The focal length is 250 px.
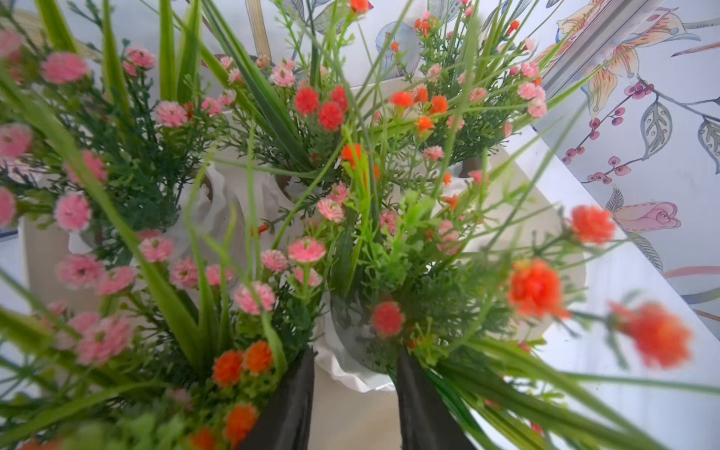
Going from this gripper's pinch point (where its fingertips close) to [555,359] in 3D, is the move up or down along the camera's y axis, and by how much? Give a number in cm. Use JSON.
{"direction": "down", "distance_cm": 8.3}

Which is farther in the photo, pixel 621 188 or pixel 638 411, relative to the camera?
pixel 621 188

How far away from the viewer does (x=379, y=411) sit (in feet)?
0.66

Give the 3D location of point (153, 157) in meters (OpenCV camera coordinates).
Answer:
(-0.093, -0.026, 0.115)

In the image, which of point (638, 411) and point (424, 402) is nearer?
point (424, 402)

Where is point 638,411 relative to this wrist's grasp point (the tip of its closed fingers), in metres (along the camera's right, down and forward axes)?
(0.281, 0.130, 0.157)

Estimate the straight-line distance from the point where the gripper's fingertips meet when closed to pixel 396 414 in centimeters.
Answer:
14.8

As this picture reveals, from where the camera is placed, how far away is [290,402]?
0.224 feet

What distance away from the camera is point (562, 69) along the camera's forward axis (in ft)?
1.37

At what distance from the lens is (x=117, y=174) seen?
105mm

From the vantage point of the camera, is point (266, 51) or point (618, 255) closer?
point (266, 51)

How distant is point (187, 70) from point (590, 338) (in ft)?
1.35

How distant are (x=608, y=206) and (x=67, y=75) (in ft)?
2.09

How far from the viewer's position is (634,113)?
1.244 feet

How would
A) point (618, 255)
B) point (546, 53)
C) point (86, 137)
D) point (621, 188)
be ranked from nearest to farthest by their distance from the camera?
point (86, 137) → point (618, 255) → point (546, 53) → point (621, 188)

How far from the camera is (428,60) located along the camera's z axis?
20.5 centimetres

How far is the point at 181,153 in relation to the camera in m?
0.12

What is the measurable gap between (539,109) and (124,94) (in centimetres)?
20.8

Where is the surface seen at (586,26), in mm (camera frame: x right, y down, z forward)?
(340, -268, 373)

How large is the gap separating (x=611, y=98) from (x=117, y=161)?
598 mm

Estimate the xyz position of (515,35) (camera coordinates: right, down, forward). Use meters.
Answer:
(0.112, -0.121, 0.177)

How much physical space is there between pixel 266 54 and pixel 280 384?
20.4cm

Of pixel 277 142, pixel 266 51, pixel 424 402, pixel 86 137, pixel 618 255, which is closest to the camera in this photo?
pixel 424 402

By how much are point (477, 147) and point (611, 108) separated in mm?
384

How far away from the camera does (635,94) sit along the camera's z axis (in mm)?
373

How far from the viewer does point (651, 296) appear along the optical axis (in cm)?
32.4

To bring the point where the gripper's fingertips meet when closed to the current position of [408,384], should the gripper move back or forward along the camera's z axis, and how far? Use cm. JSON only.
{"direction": "back", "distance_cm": 1.8}
